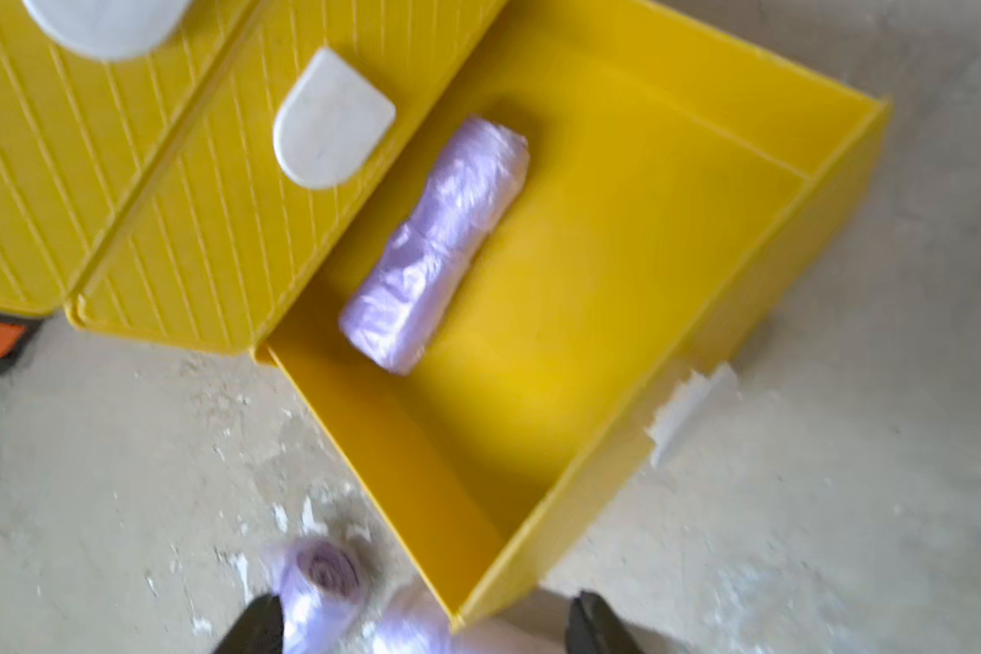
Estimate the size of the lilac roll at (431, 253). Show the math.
Real size ≈ 10.8 cm
Opposite edges: (368, 355), (509, 130)
Size in pixels = √((509 - 368)² + (355 - 130)²) = 266 px
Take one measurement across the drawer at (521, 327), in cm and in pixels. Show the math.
Real size ≈ 18.7 cm
Opposite edges: (386, 517), (728, 37)
Size in pixels = √((728 - 386)² + (517 - 37)²) = 589 px
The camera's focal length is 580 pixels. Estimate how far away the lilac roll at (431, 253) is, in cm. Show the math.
Depth = focal length × real size / size in pixels = 580 × 10.8 / 266 = 23.5 cm
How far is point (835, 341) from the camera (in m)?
0.196
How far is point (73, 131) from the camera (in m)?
0.149
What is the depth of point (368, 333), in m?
0.257
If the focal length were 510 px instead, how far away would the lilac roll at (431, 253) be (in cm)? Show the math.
Depth = focal length × real size / size in pixels = 510 × 10.8 / 266 = 20.7 cm
